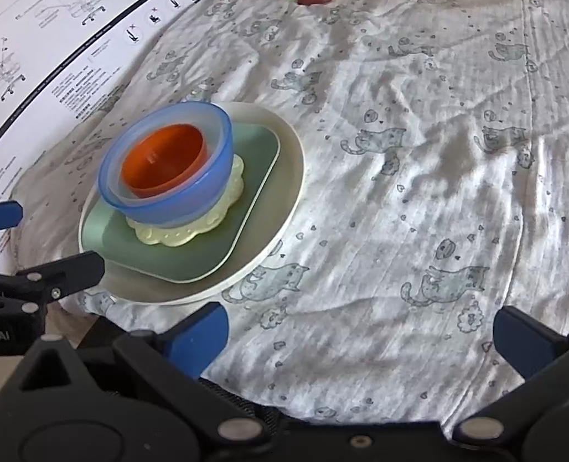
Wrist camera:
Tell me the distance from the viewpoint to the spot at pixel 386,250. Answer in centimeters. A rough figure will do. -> Close to 25 cm.
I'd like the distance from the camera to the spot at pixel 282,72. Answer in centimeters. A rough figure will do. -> About 38 cm.
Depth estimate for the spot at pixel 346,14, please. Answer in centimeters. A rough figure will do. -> The spot at pixel 346,14 sits about 42 cm away.
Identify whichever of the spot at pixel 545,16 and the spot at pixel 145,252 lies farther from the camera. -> It's the spot at pixel 545,16.
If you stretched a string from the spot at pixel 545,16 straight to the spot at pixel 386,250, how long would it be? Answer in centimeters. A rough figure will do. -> About 36 cm.
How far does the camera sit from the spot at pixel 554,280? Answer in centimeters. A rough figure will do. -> The spot at pixel 554,280 sits about 21 cm away.
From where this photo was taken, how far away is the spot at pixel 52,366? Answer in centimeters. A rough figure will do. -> 8 cm from the camera.
